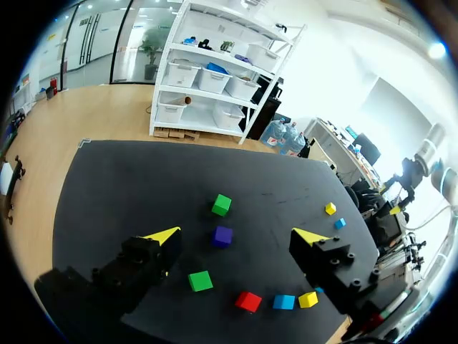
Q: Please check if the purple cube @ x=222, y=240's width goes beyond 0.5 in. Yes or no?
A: Yes
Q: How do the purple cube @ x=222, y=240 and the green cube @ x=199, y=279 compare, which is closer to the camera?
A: The green cube
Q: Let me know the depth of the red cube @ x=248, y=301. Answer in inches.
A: About 7.2 in
